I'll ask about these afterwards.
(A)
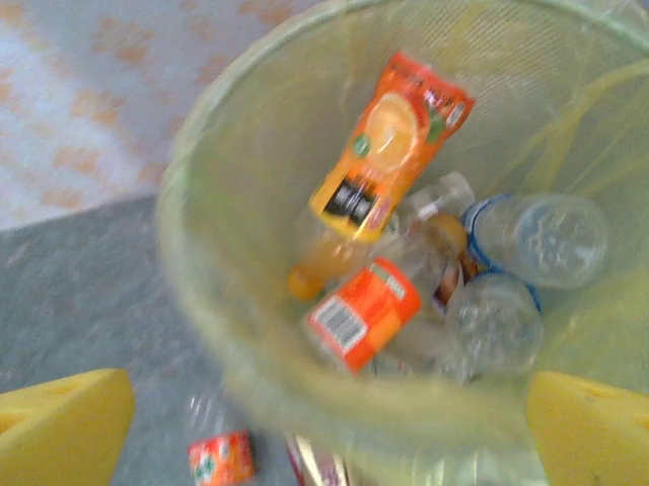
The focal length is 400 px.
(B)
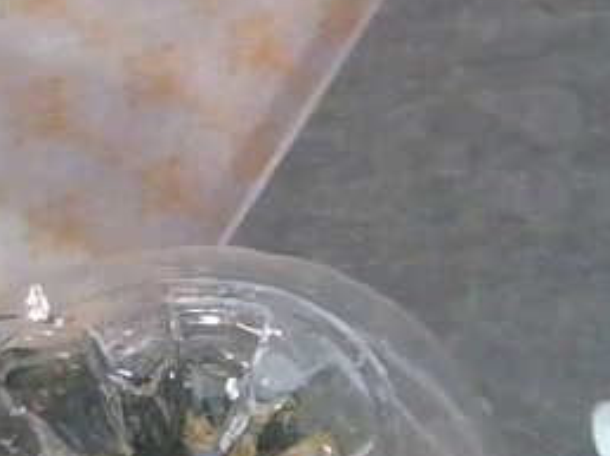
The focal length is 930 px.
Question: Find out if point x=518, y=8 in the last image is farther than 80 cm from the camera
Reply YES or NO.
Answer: NO

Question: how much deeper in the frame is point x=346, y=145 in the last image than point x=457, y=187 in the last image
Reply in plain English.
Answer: Taking point x=457, y=187 in the last image as the reference, point x=346, y=145 in the last image is farther away by 9.3 cm.

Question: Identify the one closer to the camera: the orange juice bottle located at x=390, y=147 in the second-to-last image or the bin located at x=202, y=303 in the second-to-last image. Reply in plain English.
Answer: Of the orange juice bottle located at x=390, y=147 in the second-to-last image and the bin located at x=202, y=303 in the second-to-last image, the lower depth value goes to the bin.

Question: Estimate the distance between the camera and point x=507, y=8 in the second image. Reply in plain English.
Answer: Seen from the camera, point x=507, y=8 in the second image lies at a depth of 63.0 cm.

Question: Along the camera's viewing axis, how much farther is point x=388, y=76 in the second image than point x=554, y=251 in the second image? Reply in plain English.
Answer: Point x=388, y=76 in the second image is farther from the camera than point x=554, y=251 in the second image by 16.7 cm.

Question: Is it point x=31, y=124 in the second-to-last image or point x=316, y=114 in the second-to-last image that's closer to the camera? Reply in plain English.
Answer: Between point x=31, y=124 in the second-to-last image and point x=316, y=114 in the second-to-last image, the one that comes first in depth is point x=316, y=114 in the second-to-last image.

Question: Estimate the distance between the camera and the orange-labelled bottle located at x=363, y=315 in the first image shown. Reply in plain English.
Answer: The camera is separated from the orange-labelled bottle located at x=363, y=315 in the first image shown by 28.4 cm.

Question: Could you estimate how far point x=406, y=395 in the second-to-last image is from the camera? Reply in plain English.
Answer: The depth of point x=406, y=395 in the second-to-last image is 15.7 cm.

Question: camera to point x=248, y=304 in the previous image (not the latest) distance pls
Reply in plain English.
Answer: The z-distance from the camera to point x=248, y=304 in the previous image (not the latest) is 18.7 cm.

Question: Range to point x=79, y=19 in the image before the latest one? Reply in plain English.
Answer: The distance from the camera to point x=79, y=19 in the image before the latest one comes out to 33.9 cm.

